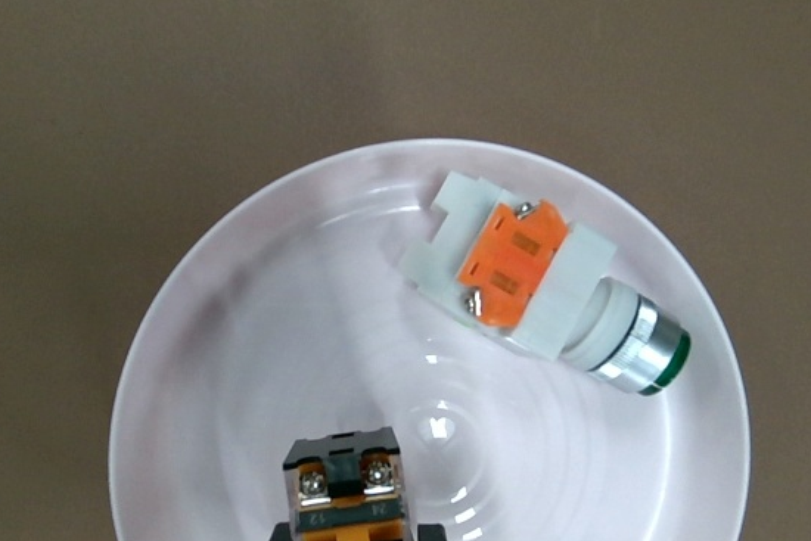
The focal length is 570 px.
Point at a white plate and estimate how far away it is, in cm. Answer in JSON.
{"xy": [572, 488], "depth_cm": 17.9}
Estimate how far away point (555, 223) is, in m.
0.150
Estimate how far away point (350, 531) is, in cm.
13.5
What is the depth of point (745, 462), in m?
0.167
